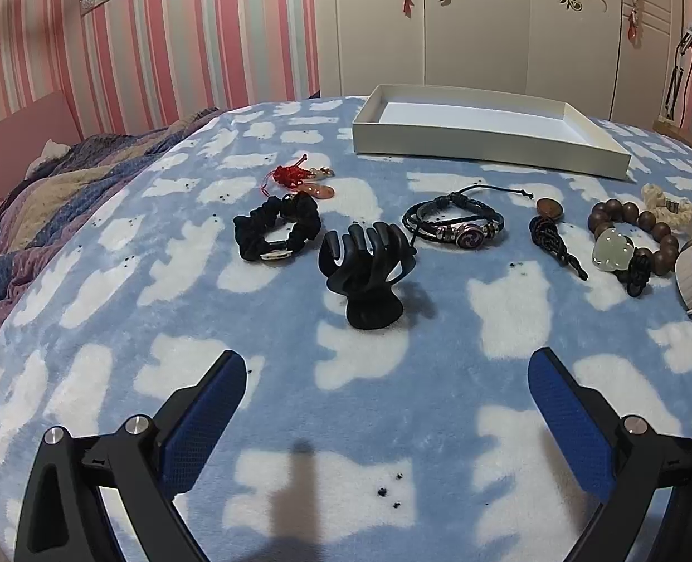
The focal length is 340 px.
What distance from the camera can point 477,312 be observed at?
182 millimetres

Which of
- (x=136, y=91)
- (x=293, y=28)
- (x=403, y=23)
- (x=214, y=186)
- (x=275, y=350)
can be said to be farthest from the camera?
(x=136, y=91)

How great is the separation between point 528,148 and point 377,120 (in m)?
0.222

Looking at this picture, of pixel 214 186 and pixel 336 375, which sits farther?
pixel 214 186

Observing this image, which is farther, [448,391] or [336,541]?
[448,391]

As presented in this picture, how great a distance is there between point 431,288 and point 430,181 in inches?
5.52

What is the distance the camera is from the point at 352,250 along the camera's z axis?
0.529 feet

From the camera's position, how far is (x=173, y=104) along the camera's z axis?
180.2cm

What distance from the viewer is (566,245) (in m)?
0.216

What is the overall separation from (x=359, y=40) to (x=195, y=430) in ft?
4.288

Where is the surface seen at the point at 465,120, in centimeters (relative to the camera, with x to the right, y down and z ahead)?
(16.9, -23.1, 43.7)

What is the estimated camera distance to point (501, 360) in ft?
0.512

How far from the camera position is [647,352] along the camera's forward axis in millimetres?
138

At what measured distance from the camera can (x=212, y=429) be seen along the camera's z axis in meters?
0.089

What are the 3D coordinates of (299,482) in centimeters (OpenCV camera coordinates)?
(-2.1, 8.2, 12.3)

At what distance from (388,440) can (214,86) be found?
2.160 meters

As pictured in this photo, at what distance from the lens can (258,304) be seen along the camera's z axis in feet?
0.658

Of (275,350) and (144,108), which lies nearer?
(275,350)

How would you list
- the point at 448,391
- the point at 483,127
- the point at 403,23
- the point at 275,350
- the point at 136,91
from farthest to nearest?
the point at 136,91, the point at 403,23, the point at 483,127, the point at 275,350, the point at 448,391

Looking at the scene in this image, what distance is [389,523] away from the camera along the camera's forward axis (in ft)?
0.346

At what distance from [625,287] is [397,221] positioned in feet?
0.579

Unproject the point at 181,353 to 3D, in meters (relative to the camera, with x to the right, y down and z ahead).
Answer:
(-0.093, 0.042, 0.177)

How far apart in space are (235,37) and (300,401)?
2.059 m
